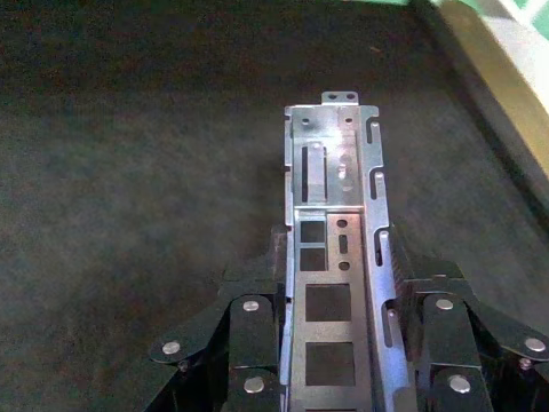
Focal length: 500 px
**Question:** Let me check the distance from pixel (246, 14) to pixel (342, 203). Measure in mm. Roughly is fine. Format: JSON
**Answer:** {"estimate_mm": 157}

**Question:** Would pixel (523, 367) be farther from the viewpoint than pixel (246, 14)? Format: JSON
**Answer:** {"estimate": false}

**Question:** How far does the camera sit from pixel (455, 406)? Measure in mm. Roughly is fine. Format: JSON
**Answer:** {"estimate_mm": 88}

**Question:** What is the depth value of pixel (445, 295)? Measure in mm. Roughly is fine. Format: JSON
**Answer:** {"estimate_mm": 121}

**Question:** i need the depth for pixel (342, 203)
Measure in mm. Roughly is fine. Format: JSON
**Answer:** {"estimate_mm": 176}

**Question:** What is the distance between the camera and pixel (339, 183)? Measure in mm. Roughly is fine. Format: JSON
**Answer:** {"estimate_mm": 182}

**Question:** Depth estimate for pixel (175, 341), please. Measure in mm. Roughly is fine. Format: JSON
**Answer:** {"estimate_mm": 111}

